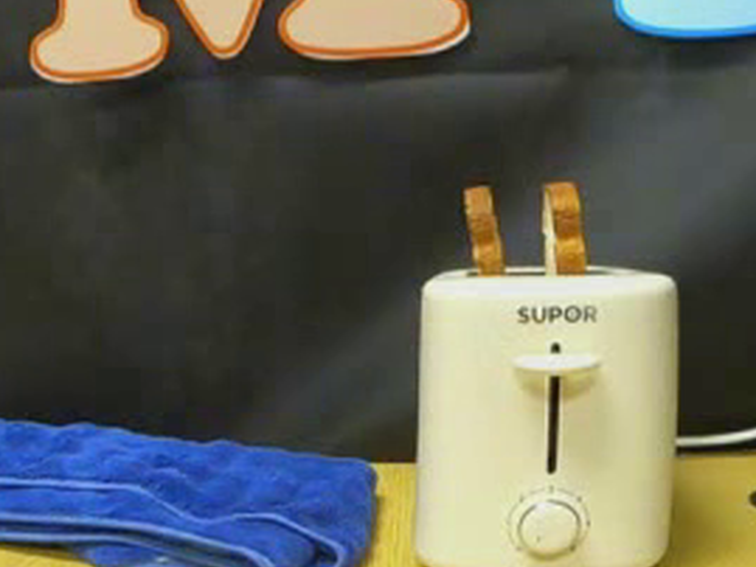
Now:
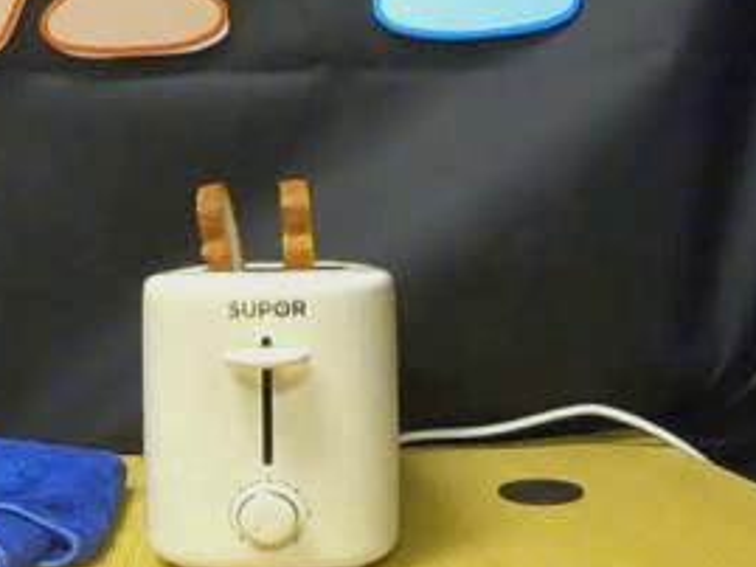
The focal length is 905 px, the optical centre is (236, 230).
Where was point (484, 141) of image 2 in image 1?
[731, 142]
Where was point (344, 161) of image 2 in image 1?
[591, 163]
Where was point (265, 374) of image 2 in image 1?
[553, 381]
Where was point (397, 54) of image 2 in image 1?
[639, 54]
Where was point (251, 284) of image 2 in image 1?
[535, 289]
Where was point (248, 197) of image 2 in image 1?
[512, 200]
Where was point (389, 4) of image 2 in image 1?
[630, 2]
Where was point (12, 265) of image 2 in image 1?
[256, 269]
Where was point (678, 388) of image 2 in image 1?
out of view
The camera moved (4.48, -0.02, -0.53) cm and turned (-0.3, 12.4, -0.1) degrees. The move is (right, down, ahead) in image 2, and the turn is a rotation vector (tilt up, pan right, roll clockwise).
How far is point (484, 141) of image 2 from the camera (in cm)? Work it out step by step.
Same point in image 1: (731, 142)
Lens distortion: too large to triangulate
Depth ≈ 70.3 cm
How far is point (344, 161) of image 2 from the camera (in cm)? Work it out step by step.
Same point in image 1: (591, 163)
Lens distortion: too large to triangulate
Depth ≈ 74.4 cm
